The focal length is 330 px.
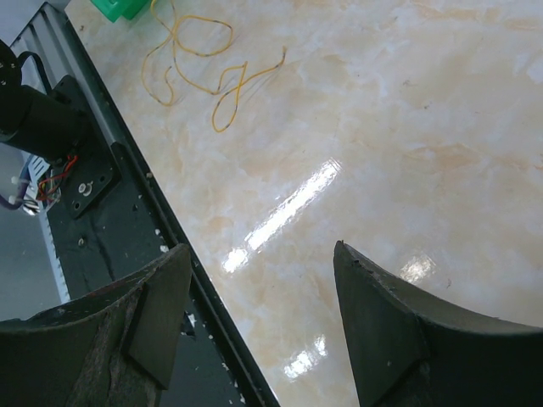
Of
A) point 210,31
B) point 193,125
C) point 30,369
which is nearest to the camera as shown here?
point 30,369

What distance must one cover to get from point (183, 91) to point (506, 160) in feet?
0.883

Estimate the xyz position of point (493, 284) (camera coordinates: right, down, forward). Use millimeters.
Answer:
(116, 41, 172)

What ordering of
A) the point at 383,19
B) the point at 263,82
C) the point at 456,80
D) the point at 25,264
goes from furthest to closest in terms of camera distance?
the point at 25,264 > the point at 263,82 > the point at 383,19 > the point at 456,80

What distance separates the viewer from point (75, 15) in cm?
46.3

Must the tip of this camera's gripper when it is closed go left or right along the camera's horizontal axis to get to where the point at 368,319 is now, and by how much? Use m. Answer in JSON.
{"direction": "right", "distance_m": 0.033}

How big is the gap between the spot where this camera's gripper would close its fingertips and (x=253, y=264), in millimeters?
92

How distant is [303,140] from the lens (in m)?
0.246

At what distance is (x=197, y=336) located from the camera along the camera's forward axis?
24.1 cm

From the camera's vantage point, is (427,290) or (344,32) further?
(344,32)

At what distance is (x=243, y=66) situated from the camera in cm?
29.1

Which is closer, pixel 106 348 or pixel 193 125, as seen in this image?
pixel 106 348

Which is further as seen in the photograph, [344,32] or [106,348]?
[344,32]

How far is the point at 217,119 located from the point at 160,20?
171 millimetres

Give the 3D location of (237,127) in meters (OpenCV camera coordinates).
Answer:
(-0.028, -0.066, 0.278)

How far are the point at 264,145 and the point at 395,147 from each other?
9.8 centimetres

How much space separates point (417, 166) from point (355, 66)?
91mm

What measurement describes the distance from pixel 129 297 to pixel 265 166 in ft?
0.594

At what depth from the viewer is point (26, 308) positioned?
0.334m

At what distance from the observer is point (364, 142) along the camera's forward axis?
0.735 feet

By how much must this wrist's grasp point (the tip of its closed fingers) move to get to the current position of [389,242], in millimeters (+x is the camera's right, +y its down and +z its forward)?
(75, 2, 51)

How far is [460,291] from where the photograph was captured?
17.8 cm

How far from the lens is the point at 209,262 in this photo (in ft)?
0.838

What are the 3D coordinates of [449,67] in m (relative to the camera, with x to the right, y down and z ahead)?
(0.114, -0.089, 0.211)

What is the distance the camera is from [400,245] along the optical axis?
0.197 meters

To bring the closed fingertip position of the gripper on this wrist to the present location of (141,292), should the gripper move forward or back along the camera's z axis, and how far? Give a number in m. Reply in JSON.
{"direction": "back", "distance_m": 0.059}

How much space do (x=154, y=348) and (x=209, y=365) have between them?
149mm
